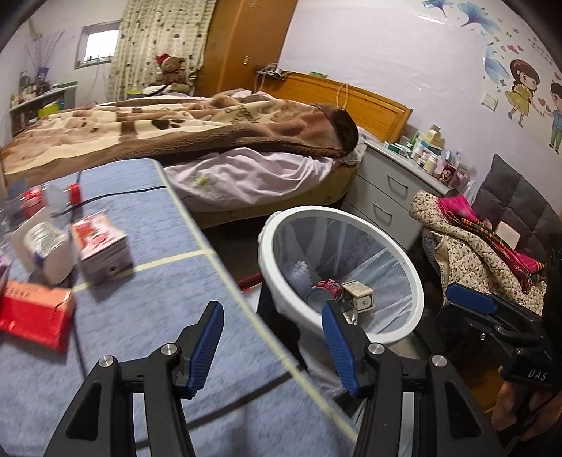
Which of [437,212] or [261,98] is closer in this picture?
[437,212]

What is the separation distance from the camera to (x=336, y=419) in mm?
126

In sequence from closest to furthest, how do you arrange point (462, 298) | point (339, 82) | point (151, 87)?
point (462, 298) < point (339, 82) < point (151, 87)

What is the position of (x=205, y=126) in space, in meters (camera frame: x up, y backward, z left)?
(0.408, -0.790, 0.295)

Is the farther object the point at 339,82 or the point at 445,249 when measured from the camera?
the point at 339,82

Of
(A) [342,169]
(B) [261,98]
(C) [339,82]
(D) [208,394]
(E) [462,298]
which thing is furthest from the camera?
(C) [339,82]

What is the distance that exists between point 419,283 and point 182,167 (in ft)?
1.837

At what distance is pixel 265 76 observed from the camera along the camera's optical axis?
1.678m

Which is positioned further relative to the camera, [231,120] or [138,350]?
[231,120]

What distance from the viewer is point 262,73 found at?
1.649 m

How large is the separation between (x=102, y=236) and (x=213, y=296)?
0.125 m

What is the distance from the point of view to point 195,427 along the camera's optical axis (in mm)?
99

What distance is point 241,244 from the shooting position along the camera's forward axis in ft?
2.863

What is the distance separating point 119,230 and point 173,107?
118.6 centimetres

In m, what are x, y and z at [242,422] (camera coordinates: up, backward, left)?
(-0.135, -0.112, 0.027)

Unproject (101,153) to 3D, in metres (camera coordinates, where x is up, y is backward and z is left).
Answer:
(0.223, -0.453, 0.494)

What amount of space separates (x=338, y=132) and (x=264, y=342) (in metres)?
0.885

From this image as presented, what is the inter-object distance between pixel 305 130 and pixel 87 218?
2.781 feet

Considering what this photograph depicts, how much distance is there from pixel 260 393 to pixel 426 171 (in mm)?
928

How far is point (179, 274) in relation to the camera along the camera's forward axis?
201 millimetres

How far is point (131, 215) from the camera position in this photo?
0.244 metres

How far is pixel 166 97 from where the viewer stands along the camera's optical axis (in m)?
1.242

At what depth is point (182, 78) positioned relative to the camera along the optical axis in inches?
74.30
